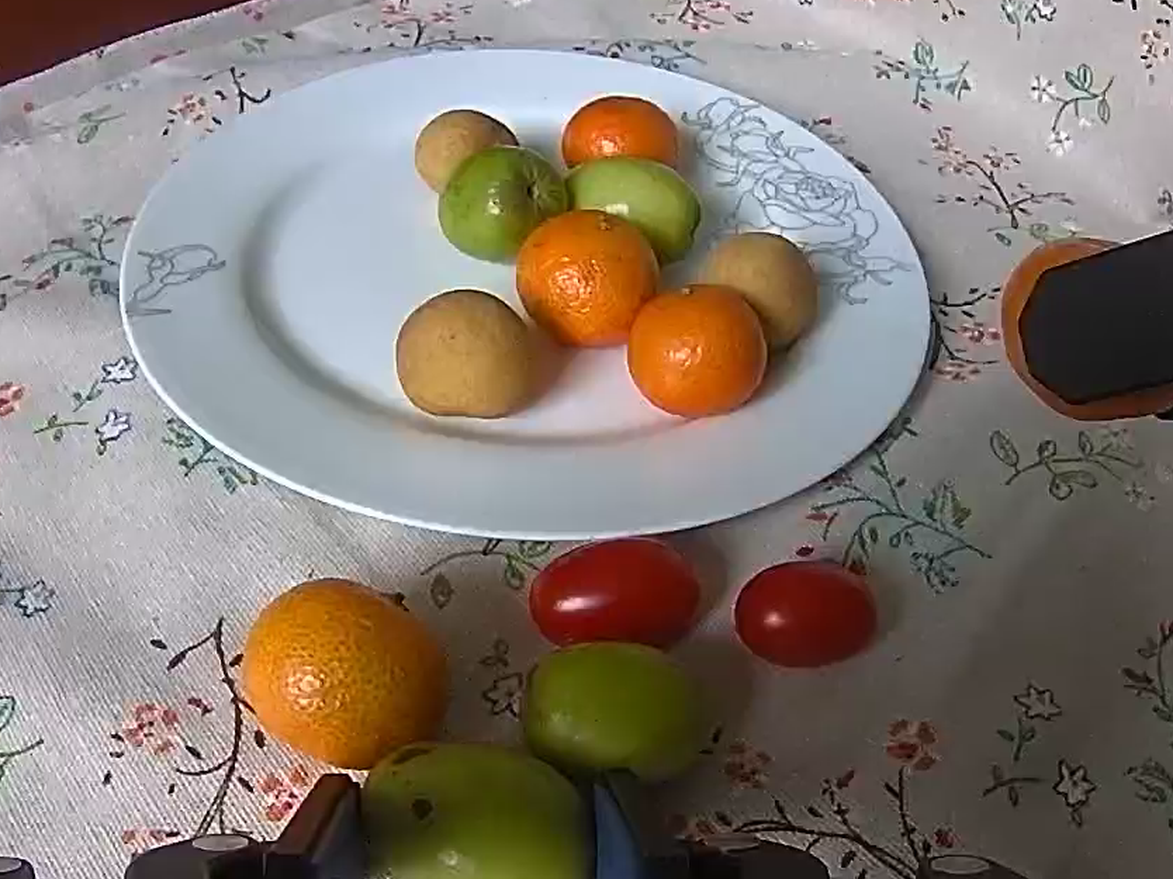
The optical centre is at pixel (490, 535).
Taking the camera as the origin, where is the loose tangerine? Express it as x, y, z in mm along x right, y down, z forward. (-22, 19, 161)
